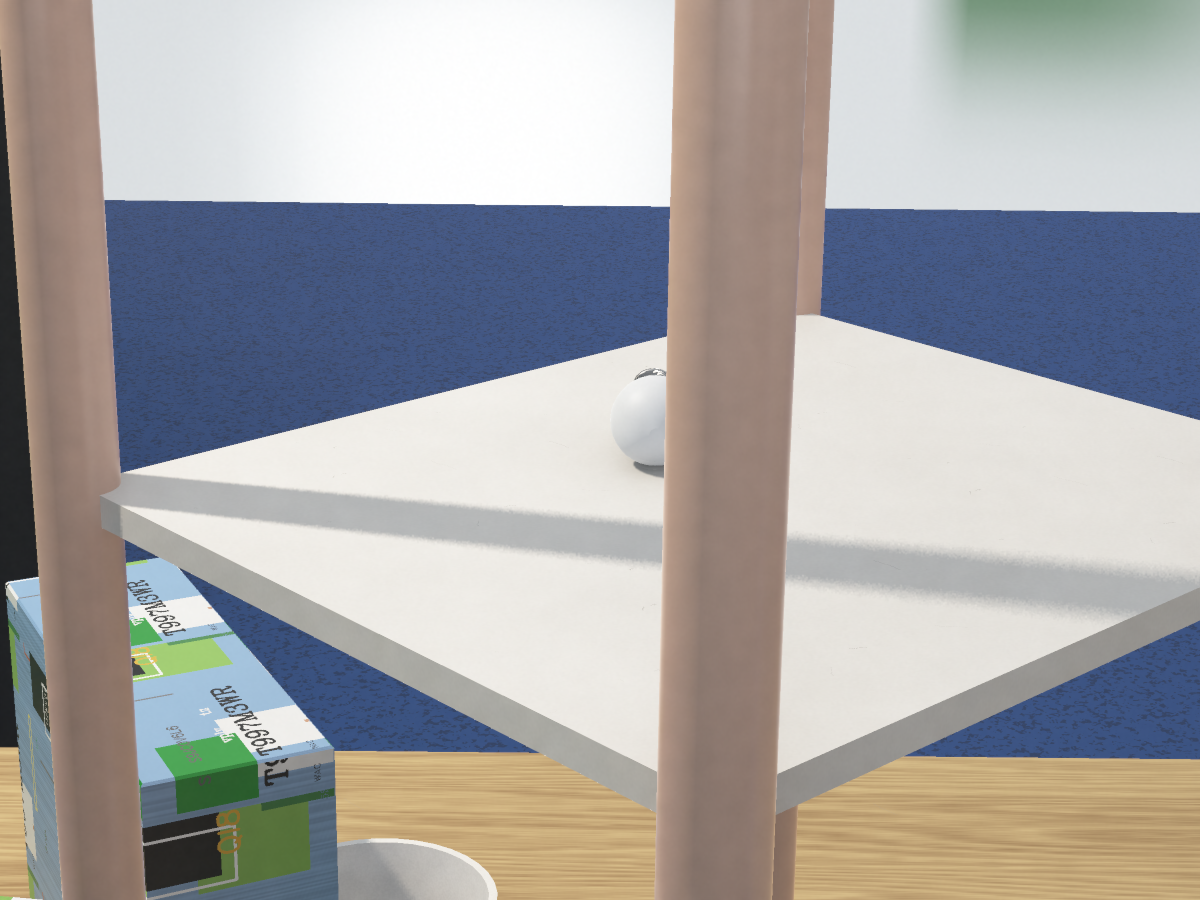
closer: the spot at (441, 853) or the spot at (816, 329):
The spot at (816, 329)
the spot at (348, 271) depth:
4508 millimeters
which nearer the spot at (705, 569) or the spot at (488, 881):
The spot at (705, 569)
